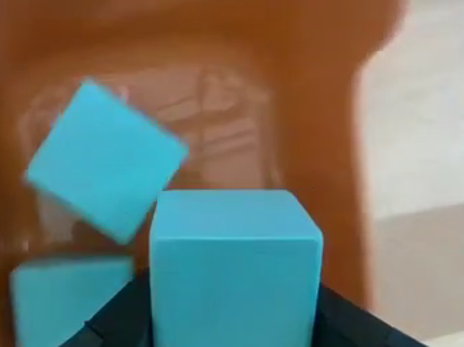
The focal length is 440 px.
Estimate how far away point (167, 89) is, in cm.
14.6
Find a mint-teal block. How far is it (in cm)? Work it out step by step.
Location: (232, 292)
Edge pixels: (152, 324), (314, 324)
Apparent size = 314 - 152 = 162 px
Real size ~ 2.9 cm
Depth = focal length * real size / apparent size = 440 * 2.9 / 162 = 7.9 cm
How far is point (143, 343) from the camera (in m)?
0.074
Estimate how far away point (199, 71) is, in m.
0.146
